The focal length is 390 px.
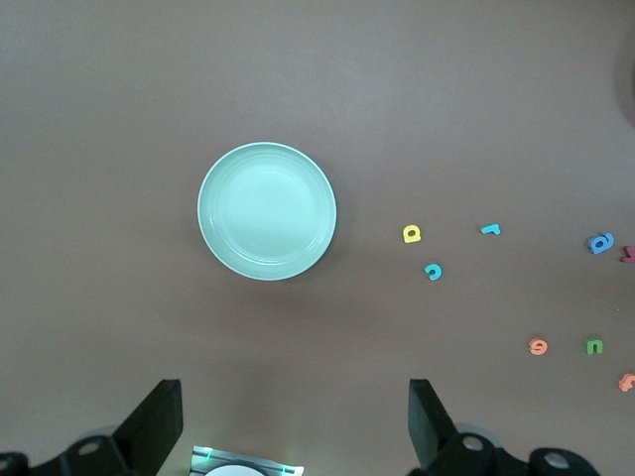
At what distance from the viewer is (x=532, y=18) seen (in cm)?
50.4

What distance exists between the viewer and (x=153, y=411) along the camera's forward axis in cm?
12.5

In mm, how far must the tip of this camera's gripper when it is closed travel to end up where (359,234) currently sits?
425

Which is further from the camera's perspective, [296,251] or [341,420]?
[341,420]

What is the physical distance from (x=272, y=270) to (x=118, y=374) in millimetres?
330

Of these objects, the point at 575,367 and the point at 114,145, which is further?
the point at 575,367

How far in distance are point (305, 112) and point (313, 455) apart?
0.570m

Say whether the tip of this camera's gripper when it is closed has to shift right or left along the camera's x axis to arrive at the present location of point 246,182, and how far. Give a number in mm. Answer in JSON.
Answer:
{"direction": "left", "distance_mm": 97}

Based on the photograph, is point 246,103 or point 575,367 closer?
point 246,103

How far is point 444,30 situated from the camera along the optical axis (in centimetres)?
51.0

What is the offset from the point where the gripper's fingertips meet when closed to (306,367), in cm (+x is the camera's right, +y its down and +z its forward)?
(-1.3, 14.3, 46.5)

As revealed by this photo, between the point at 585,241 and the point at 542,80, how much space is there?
0.244 meters

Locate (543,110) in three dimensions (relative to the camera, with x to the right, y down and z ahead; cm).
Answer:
(31.0, -18.3, 53.0)

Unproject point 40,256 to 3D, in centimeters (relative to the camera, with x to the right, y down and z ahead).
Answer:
(-43.9, 2.2, 59.7)

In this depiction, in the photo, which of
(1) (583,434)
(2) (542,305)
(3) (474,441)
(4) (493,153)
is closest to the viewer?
(3) (474,441)

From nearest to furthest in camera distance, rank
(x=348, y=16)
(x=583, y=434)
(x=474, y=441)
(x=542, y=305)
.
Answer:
(x=474, y=441) → (x=348, y=16) → (x=542, y=305) → (x=583, y=434)

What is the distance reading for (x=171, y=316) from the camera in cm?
61.5

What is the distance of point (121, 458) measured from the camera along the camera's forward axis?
0.334 feet

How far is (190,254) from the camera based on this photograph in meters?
0.590

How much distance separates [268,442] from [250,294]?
0.902ft

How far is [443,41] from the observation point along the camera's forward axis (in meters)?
0.514

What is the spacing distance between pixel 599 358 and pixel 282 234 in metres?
0.545

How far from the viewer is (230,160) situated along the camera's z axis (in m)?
0.538

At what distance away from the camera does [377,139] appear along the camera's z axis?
0.545 meters

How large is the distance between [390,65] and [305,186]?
7.96 inches

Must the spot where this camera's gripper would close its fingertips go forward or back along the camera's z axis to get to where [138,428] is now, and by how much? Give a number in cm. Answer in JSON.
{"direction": "back", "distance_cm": 5.0}

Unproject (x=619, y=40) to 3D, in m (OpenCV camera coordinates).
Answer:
(0.397, -0.268, 0.508)
